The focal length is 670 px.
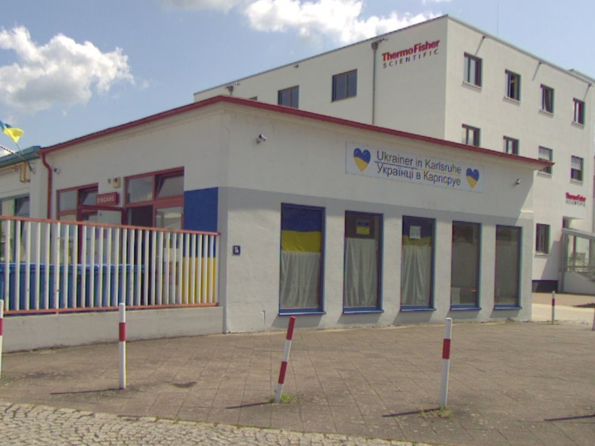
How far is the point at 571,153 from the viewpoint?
147 feet

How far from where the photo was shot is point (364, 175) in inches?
633

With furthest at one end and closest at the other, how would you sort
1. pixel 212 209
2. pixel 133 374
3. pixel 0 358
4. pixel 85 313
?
pixel 212 209
pixel 85 313
pixel 0 358
pixel 133 374

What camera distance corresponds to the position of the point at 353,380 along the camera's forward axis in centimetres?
828

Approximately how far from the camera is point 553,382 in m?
8.80

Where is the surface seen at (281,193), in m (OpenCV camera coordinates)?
(-0.37, -0.60, 14.27)

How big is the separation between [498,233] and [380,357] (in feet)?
39.7

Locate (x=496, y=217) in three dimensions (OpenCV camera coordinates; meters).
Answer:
(5.49, -0.11, 19.65)

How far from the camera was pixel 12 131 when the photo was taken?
19.5 m

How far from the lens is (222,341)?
38.1 ft

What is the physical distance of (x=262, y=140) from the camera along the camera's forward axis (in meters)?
14.0

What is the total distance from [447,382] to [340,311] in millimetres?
6991

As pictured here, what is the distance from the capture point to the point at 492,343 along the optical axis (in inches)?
516

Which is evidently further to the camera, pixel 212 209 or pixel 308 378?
pixel 212 209

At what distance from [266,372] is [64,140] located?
36.9 ft

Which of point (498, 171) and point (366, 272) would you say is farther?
point (498, 171)

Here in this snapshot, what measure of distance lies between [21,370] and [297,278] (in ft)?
25.3

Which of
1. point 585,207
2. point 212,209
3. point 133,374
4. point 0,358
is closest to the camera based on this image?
point 133,374

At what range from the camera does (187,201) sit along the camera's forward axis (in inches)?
558

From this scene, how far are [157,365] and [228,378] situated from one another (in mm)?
1184

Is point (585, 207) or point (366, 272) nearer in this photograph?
point (366, 272)

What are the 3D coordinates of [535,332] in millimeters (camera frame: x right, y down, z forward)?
(5324, 2416, 15769)

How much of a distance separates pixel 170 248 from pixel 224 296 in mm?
1748
